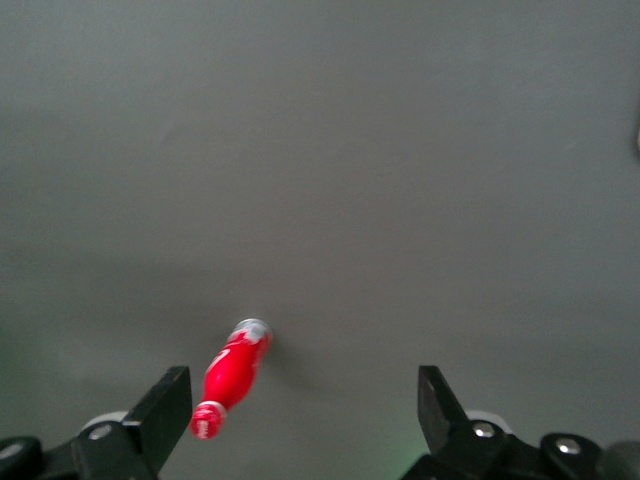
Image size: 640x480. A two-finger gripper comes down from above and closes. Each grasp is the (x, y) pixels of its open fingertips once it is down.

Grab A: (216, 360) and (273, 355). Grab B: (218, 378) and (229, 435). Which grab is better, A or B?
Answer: B

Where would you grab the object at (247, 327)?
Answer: [[188, 400], [242, 407]]

